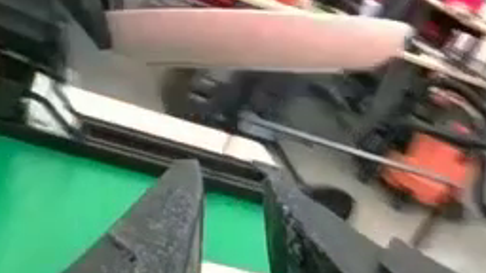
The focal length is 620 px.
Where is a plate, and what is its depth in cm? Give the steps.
Pixel: (257, 35)
Edges: (259, 10), (259, 69)
Size in pixels = 69 − 10 = 59 px
Real size ≈ 2.8 cm
Distance = focal length × real size / size in pixels = 620 × 2.8 / 59 = 29.4 cm
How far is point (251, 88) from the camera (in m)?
2.93
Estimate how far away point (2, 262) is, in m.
0.47
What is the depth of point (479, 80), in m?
3.28
